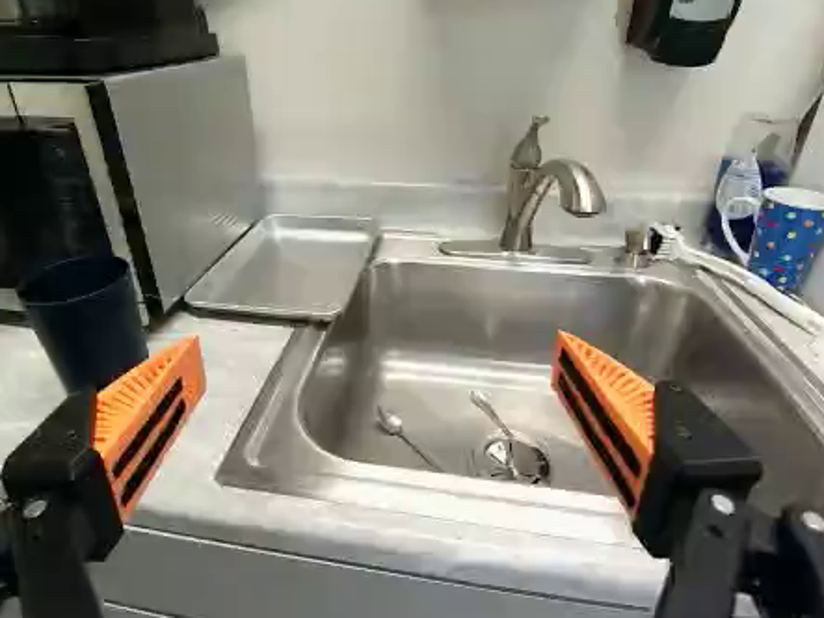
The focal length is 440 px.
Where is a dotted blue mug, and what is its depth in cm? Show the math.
Position in the image: (797, 216)
Endpoints: (751, 269), (793, 189)
Size in pixels = sqrt((793 - 751)^2 + (269 - 189)^2) = 90 px
Real size ≈ 12.7 cm
Depth = focal length * real size / size in pixels = 440 * 12.7 / 90 = 62.1 cm
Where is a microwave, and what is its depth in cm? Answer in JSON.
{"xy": [131, 166], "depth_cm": 49.0}
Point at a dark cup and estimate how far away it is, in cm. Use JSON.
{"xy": [82, 302], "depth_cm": 36.6}
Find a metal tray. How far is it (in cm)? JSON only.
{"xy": [292, 268], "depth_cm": 74.3}
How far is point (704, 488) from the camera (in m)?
0.109
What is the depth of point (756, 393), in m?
0.524
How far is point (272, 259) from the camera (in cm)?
77.1
